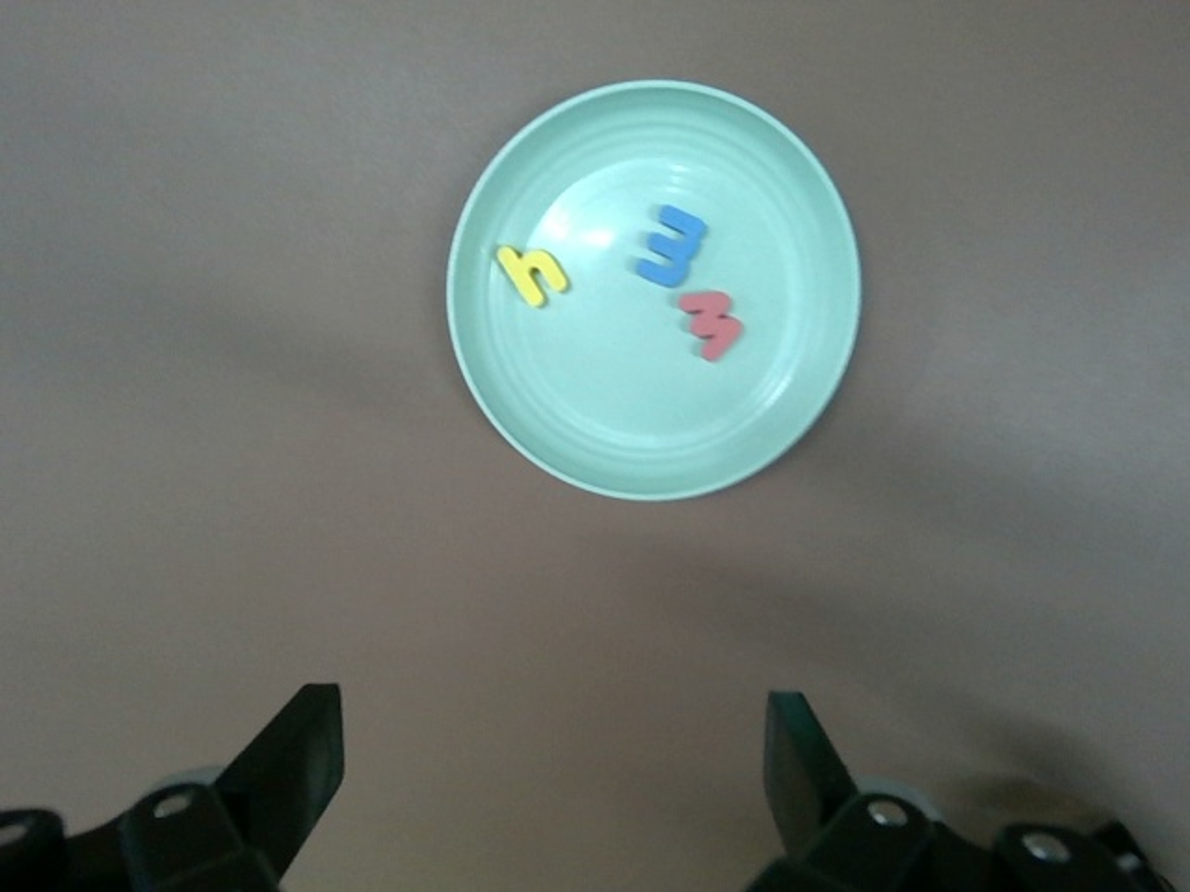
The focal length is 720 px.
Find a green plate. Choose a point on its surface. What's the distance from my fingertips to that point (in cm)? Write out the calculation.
Where the fingertips would meet: at (555, 726), depth ≈ 16.4 cm
Green plate: at (614, 398), depth ≈ 38.1 cm
Ahead = object depth − fingertip depth = 38.1 − 16.4 = 21.7 cm
Right of the fingertips ≈ 1.8 cm
Down from the fingertips ≈ -9.1 cm
Total distance = √(ahead² + right² + down²) = √(21.7² + 1.8² + (-9.1)²) = 23.6 cm
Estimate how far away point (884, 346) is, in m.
0.370
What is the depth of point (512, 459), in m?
0.400
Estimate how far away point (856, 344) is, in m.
0.371
